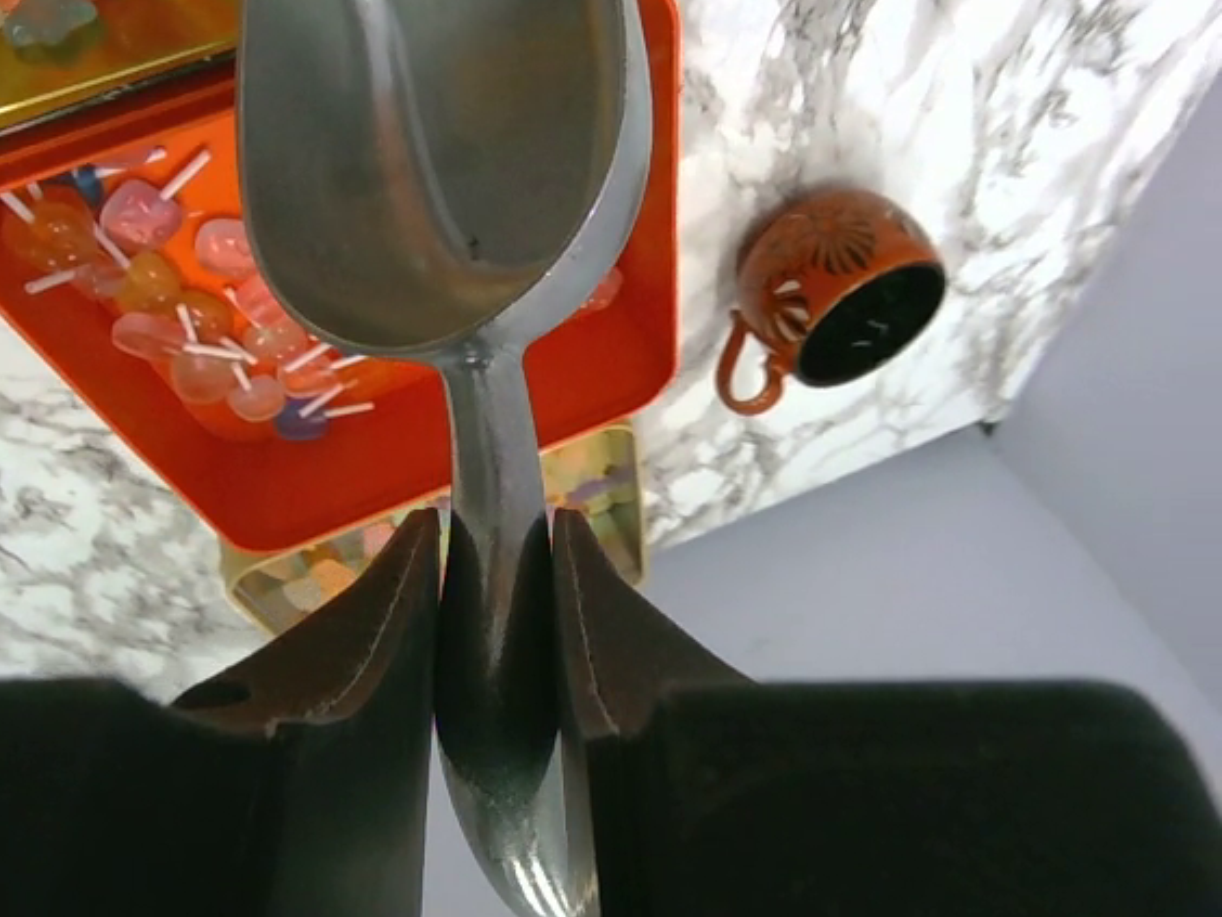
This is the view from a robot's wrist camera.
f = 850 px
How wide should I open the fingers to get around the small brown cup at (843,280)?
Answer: around 9.7 centimetres
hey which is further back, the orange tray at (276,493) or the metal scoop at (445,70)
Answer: the orange tray
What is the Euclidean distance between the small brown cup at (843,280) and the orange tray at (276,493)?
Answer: around 23.9 centimetres
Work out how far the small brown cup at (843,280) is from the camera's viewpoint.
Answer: around 33.4 centimetres
